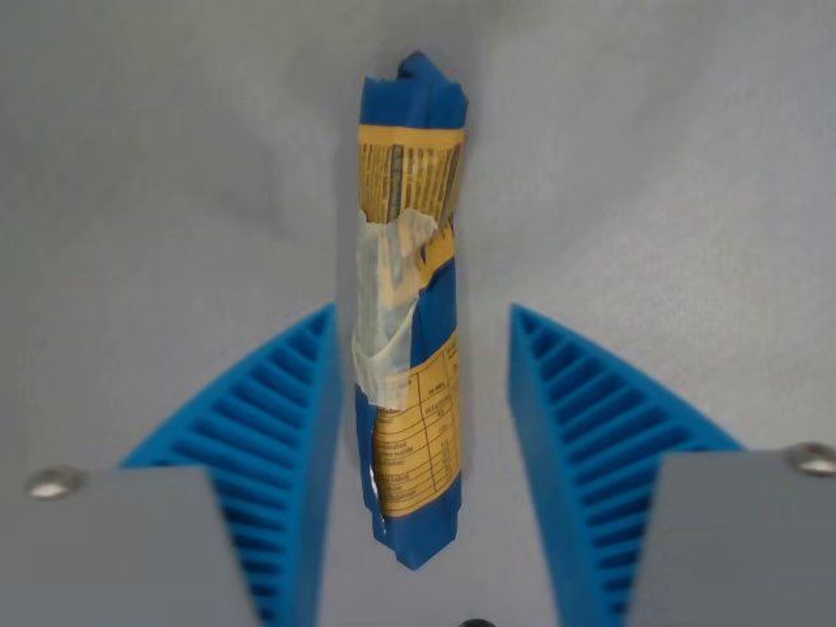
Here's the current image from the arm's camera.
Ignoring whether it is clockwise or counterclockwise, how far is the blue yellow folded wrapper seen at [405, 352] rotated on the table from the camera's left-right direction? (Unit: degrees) 89
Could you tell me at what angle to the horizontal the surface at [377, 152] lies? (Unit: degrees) 53
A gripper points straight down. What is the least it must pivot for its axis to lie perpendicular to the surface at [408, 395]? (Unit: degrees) 35
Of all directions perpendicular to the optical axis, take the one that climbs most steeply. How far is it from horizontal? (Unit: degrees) 22
